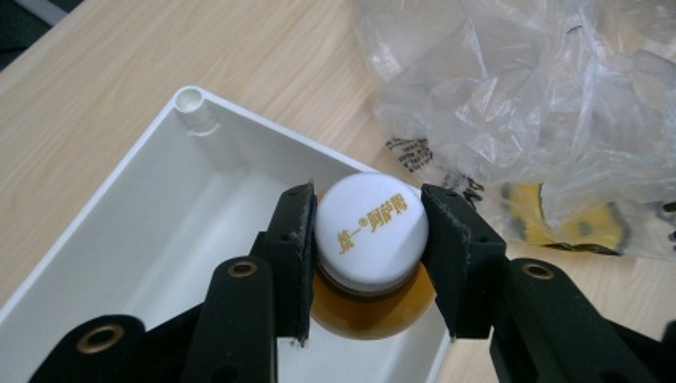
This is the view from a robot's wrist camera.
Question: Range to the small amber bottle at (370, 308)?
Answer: That's 0.099 meters.

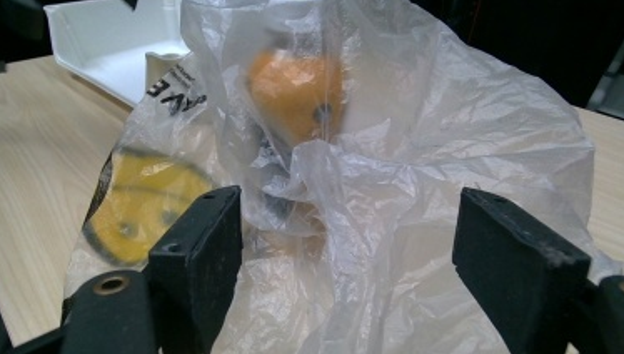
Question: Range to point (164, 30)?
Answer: That's 0.609 meters.

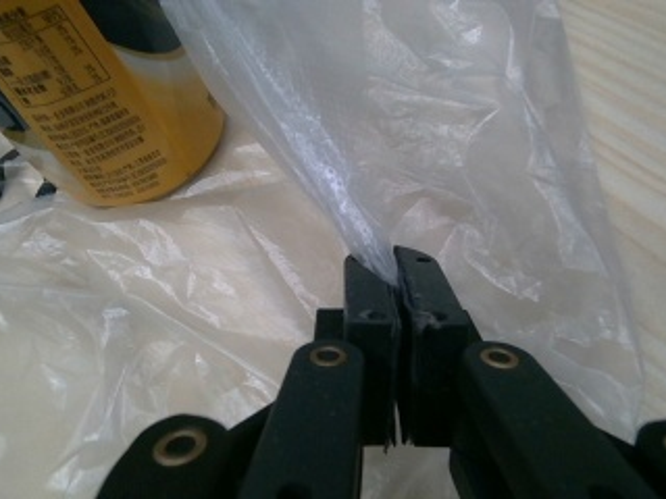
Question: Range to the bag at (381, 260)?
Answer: That's 0.095 meters.

